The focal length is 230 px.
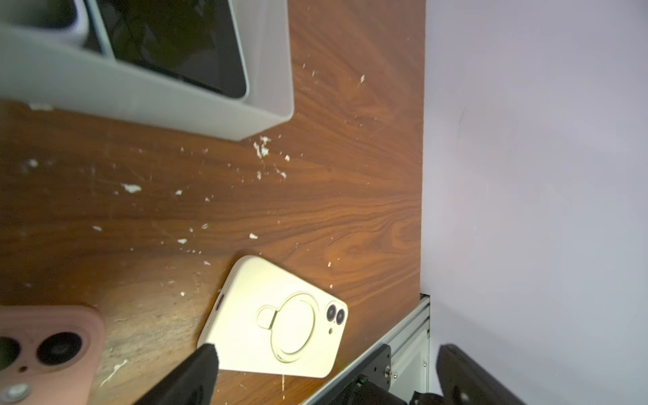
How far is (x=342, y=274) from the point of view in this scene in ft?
0.88

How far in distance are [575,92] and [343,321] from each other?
0.48 metres

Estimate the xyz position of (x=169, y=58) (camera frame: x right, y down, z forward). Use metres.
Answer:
(-0.083, -0.079, 0.122)

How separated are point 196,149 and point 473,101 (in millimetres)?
497

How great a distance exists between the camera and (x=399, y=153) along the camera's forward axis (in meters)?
0.39

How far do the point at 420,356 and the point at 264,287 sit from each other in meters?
0.43

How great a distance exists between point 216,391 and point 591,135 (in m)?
0.56

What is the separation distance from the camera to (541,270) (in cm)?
38.2

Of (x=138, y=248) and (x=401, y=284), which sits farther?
(x=401, y=284)

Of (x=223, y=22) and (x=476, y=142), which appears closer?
(x=223, y=22)

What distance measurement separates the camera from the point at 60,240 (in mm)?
104

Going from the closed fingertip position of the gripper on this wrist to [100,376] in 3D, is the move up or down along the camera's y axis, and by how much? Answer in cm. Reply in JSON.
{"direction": "down", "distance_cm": 2.7}

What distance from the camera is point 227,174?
0.534 ft

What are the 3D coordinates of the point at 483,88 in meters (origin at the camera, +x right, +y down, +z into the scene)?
(0.299, -0.221, 0.425)

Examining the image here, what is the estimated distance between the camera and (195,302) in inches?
5.85

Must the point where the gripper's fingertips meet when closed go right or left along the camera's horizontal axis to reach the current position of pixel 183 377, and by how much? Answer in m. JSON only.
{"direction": "left", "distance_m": 0.043}

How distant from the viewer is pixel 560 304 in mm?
370

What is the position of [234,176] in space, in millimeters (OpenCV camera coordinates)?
(-66, -26, 167)

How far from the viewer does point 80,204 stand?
10.9cm

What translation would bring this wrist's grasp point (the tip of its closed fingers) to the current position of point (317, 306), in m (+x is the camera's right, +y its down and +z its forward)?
(-0.006, 0.035, 0.130)

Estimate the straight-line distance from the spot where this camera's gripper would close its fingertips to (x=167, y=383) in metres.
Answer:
0.06

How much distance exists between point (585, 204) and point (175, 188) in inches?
20.86

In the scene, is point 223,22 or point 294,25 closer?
point 223,22

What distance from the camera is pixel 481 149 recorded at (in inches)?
16.82

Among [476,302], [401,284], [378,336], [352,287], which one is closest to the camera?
[352,287]

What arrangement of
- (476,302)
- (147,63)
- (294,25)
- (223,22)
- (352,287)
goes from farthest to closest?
(476,302) > (352,287) > (294,25) > (223,22) > (147,63)

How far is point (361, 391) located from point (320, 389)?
0.07 meters
